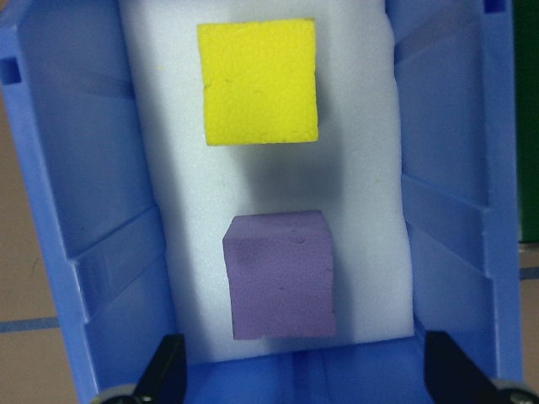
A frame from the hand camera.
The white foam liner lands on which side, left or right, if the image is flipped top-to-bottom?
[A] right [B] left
[A]
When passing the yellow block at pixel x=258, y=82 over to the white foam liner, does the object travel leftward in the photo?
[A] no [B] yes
[A]
